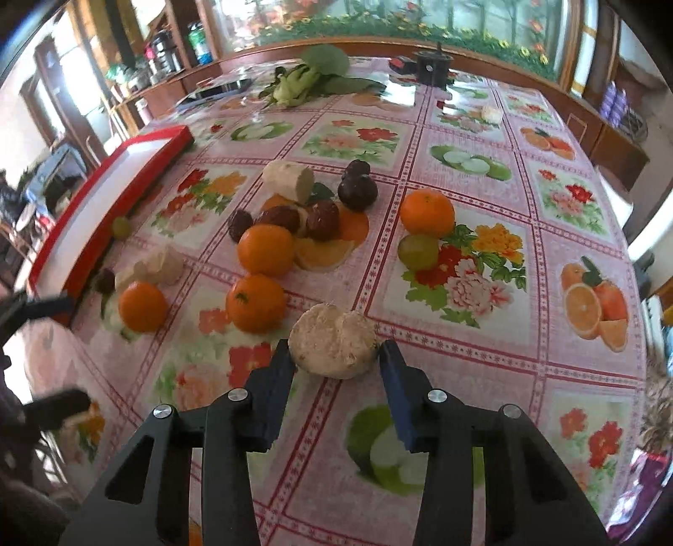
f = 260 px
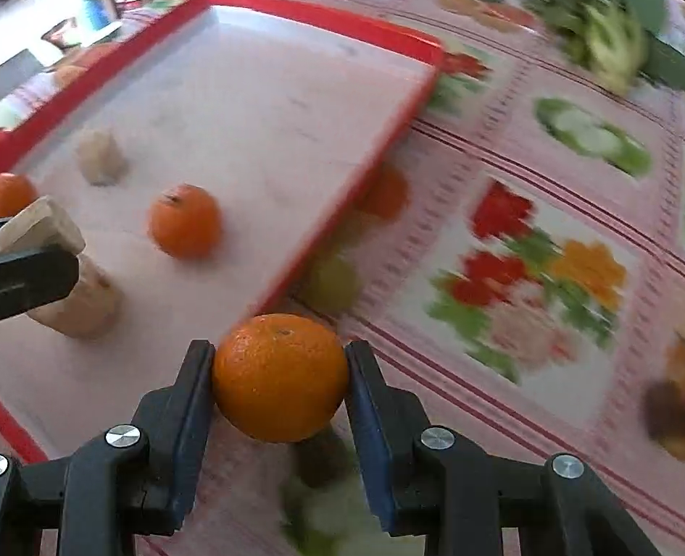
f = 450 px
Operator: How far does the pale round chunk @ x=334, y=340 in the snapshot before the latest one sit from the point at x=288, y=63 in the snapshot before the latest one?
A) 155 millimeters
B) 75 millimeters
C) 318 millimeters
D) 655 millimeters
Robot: D
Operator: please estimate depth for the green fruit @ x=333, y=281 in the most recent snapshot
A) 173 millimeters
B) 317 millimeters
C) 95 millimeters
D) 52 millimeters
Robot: A
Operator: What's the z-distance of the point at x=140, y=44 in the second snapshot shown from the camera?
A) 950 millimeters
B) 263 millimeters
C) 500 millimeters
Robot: B
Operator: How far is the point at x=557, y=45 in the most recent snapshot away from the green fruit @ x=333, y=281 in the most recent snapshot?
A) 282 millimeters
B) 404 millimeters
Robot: A
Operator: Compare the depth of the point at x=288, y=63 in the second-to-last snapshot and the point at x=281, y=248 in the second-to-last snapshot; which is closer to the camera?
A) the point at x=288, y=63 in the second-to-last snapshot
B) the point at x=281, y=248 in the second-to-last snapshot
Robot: B
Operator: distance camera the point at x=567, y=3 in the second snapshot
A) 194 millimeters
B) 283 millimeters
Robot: B
